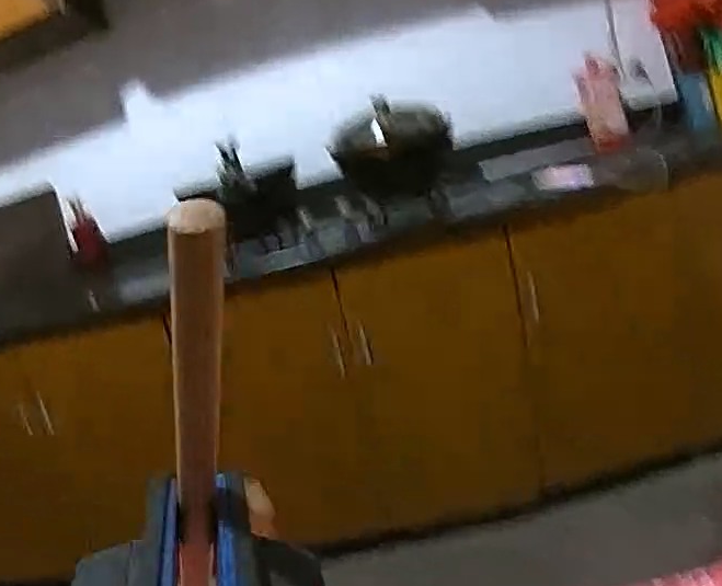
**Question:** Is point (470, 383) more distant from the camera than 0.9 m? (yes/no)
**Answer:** yes

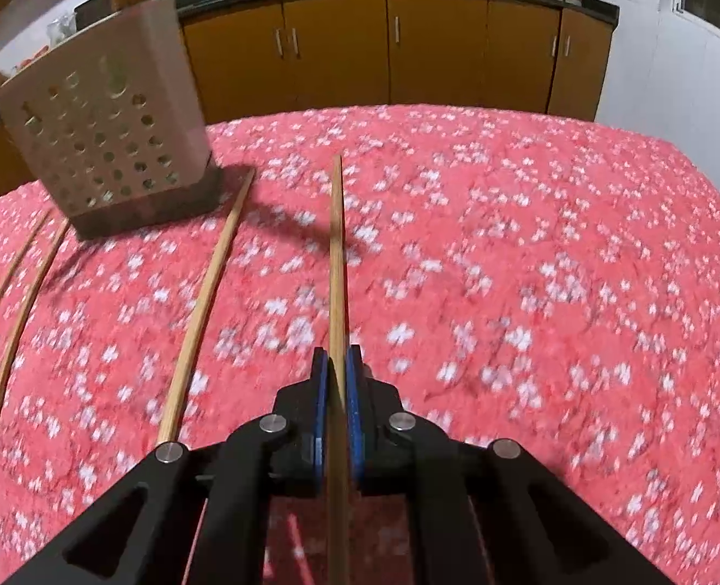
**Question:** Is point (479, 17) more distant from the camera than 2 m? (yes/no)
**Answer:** no

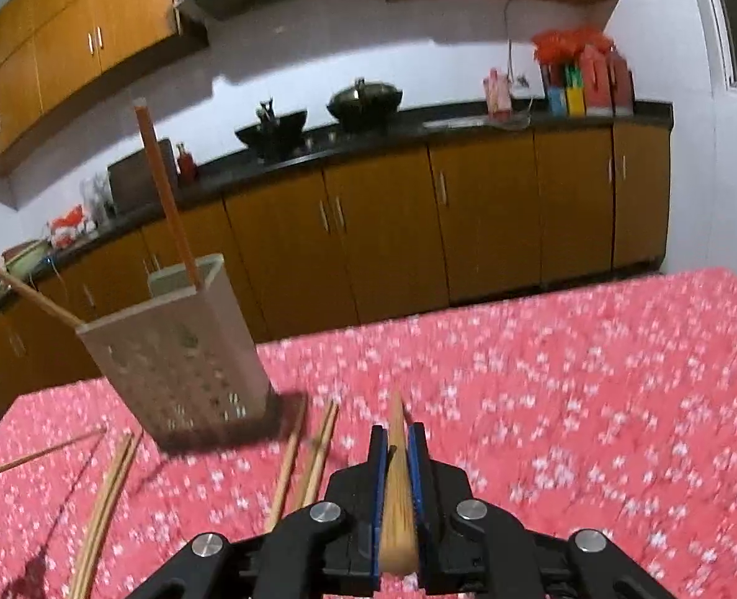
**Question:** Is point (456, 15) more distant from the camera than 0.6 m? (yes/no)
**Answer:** yes

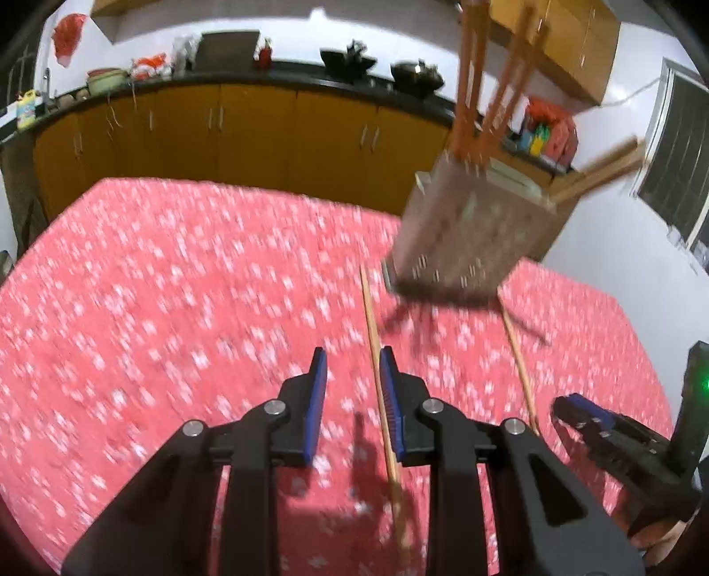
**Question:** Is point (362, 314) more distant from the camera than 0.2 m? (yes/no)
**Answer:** yes

